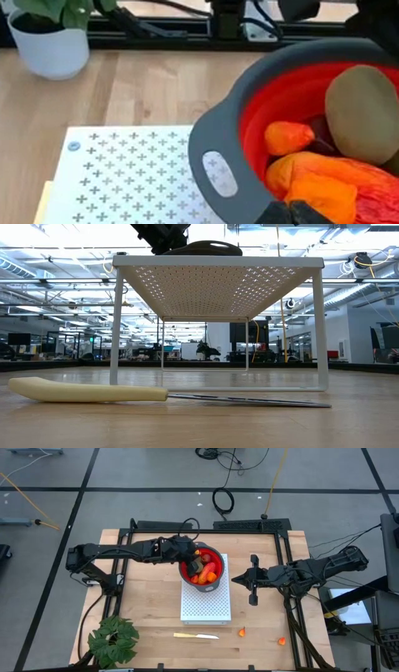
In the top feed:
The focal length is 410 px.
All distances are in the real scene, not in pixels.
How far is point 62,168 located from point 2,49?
0.43m

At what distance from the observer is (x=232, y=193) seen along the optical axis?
0.717ft

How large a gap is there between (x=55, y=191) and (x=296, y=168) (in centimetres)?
18.0

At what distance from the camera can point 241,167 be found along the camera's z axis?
22.6 cm

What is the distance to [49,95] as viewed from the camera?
0.61m

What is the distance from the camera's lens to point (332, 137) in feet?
0.91

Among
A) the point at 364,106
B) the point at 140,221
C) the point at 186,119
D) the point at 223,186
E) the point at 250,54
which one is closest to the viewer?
the point at 223,186

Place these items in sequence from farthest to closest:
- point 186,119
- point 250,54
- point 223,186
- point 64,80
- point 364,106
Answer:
point 250,54, point 64,80, point 186,119, point 364,106, point 223,186

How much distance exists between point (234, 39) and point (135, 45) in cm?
16.3

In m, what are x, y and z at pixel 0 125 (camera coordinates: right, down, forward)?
(-0.255, 0.019, 0.560)

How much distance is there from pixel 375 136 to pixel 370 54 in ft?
0.30

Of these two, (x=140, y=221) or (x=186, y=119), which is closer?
(x=140, y=221)

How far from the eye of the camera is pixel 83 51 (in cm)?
62.7

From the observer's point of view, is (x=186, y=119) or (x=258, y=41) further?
(x=258, y=41)

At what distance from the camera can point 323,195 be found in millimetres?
218

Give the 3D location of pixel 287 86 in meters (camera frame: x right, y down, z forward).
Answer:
(0.068, -0.020, 0.311)

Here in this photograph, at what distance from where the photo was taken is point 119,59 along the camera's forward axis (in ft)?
2.23

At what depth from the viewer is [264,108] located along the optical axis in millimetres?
296

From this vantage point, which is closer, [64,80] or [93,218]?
[93,218]

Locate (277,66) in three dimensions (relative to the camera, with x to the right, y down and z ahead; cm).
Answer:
(5.8, -3.3, 30.2)

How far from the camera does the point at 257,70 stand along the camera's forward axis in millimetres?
292

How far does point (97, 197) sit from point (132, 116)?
273mm

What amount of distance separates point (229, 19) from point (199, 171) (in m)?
0.48
